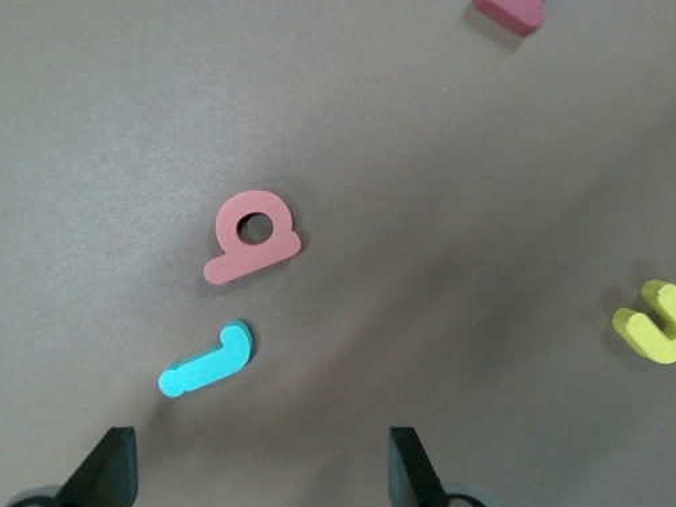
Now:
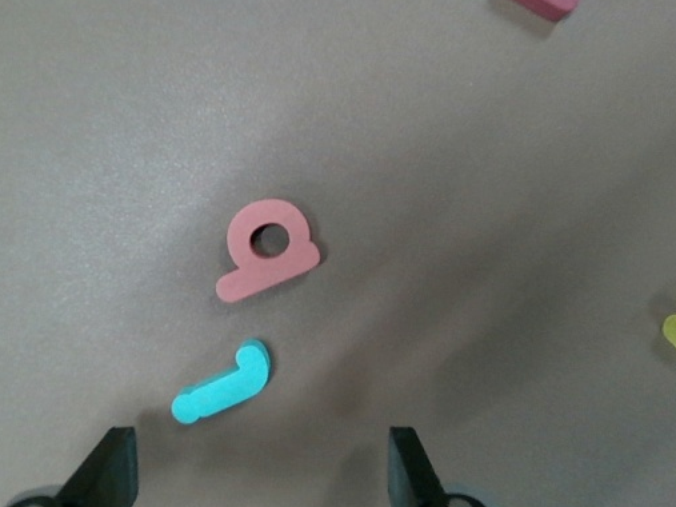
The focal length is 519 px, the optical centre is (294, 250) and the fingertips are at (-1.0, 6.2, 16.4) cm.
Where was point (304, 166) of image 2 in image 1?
[289, 160]
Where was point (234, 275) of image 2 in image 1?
[220, 260]
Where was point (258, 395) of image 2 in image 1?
[240, 372]
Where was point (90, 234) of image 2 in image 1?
[86, 217]
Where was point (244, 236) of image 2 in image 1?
[231, 224]
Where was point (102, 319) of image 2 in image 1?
[95, 298]
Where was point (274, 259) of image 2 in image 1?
[258, 246]
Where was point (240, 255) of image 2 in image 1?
[227, 241]
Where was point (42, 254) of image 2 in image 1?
[39, 235]
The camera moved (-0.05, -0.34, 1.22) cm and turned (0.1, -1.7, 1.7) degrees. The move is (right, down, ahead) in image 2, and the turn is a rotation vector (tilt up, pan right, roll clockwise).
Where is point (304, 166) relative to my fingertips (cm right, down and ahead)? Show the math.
Same point in image 1: (289, 160)
Lens distortion: small
With the camera's turn undone = (289, 160) rotated by (-0.1, 1.7, -1.7) degrees = (302, 161)
Parallax in y = 161 - 166 = -5 px, too small to triangulate
Depth ≈ 15.9 cm
Right of the camera = (x - centre x) · depth / focal length = (304 - 294) · 15.9 / 519 = 0.3 cm
Down from the camera = (y - centre y) · depth / focal length = (166 - 250) · 15.9 / 519 = -2.6 cm
From the fingertips = (right, down, depth) - fingertips = (0.3, -2.6, 15.9) - (-1.0, 6.2, 16.4) = (1.3, -8.8, -0.5) cm
Between the fingers? no
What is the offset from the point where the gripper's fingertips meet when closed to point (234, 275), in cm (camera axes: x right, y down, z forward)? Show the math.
Same point in image 1: (220, 260)
Lens distortion: small
With the camera's turn undone = (220, 260) rotated by (-0.1, 1.7, -1.7) degrees = (236, 263)
Parallax in y = 263 - 275 = -12 px
Pixels from centre = 263 - 250 = 13 px
Depth = (focal length · move down - pixels from centre · move ahead) / parallax = (519 · (-0.34) - 13 · 1.22) / (-12) = (-176.46 - 15.86) / (-12) = -192.32 / (-12) = 16.0 cm
Right of the camera = (x - centre x) · depth / focal length = (234 - 294) · 16.0 / 519 = -1.8 cm
Down from the camera = (y - centre y) · depth / focal length = (275 - 250) · 16.0 / 519 = 0.8 cm
From the fingertips = (right, down, depth) - fingertips = (-1.8, 0.8, 16.0) - (-1.0, 6.2, 16.4) = (-0.8, -5.4, -0.4) cm
Between the fingers? no
